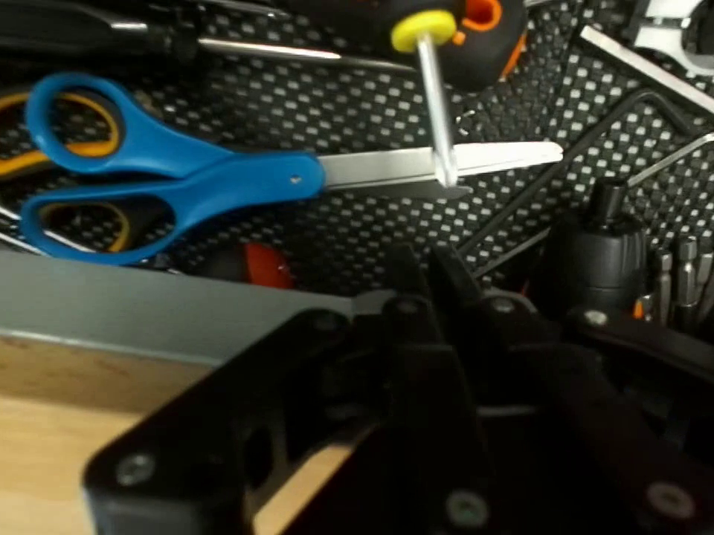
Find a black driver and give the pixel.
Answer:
(598, 253)

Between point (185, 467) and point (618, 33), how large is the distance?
0.203 metres

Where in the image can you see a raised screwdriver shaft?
(438, 111)

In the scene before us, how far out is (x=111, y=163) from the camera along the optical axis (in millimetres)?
210

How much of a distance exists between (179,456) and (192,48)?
6.44 inches

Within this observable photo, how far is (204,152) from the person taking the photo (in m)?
0.216

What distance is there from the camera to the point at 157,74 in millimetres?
211

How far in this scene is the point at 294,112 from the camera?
0.221 meters

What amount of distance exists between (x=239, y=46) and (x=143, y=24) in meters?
0.034

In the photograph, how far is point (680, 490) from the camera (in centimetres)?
6.8

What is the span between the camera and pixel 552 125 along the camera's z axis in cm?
22.0

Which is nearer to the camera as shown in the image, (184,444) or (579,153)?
(184,444)

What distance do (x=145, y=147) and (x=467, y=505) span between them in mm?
190

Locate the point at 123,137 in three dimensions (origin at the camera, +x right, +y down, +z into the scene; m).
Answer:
(-0.090, -0.051, 0.210)

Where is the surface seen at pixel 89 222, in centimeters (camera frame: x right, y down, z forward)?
(-12.3, -2.1, 24.9)

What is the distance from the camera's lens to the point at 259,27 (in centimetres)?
20.2

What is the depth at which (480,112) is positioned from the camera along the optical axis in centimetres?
21.8
